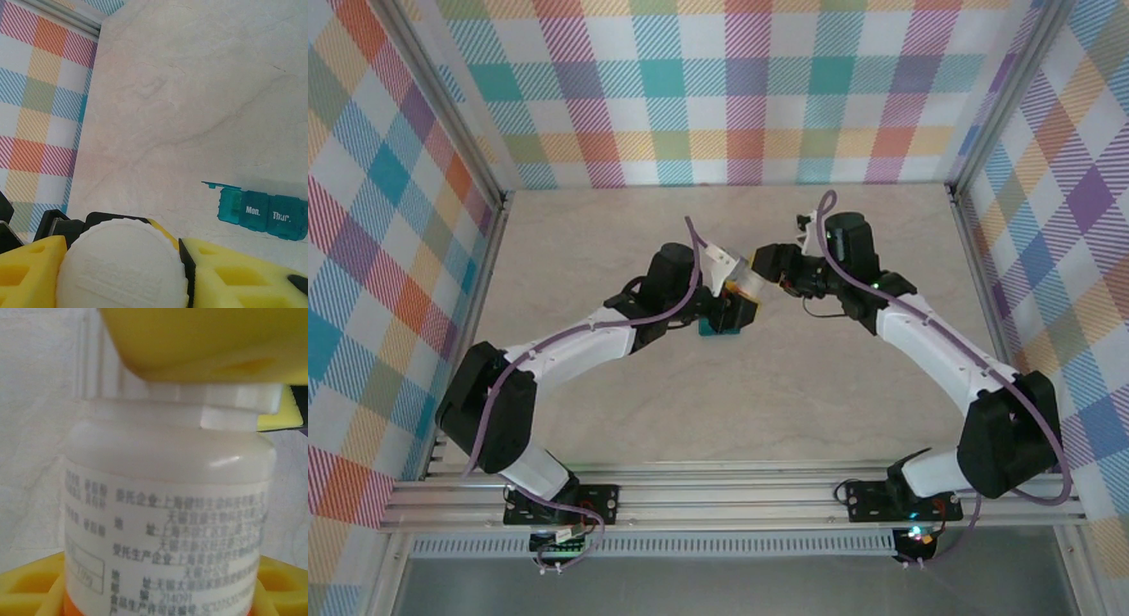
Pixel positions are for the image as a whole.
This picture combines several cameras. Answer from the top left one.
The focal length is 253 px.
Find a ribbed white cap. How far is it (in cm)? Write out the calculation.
Pixel: (122, 276)
Endpoints: (61, 263), (182, 263)
Apparent size = 182 - 61 = 121 px
Actual size ≈ 3.8 cm
Depth = focal length * actual size / apparent size = 253 * 3.8 / 121 = 7.9 cm
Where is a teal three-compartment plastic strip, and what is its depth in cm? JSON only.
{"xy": [263, 215], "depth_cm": 25.3}
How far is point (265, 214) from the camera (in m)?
0.252
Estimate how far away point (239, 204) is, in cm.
27.6
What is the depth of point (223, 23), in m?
0.366
